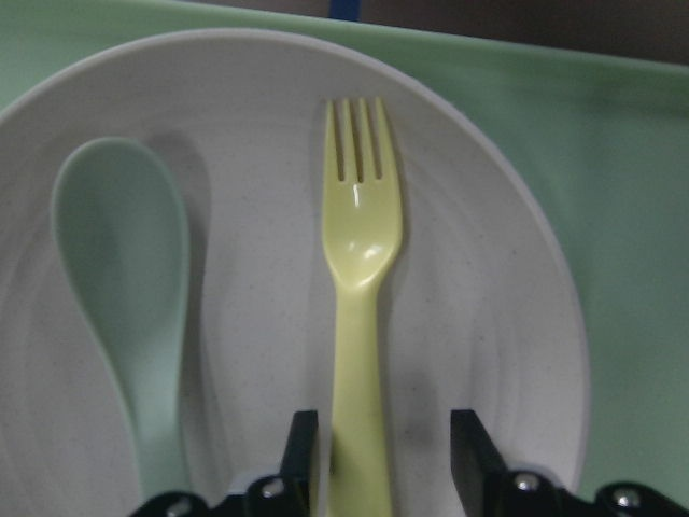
The distance from the gripper fingertips to the pale-yellow fork at (360, 249) is what? Give it in millimetres. A rough figure will do. 62
remaining fingertip advance to the grey-green spoon at (125, 238)? Give it in millimetres. A rough figure will do. 8
How far laterally do the gripper fingers have to travel to be aligned with the grey-green spoon at (125, 238)? Give it in millimetres. A rough figure will do. Count right as positive. -84
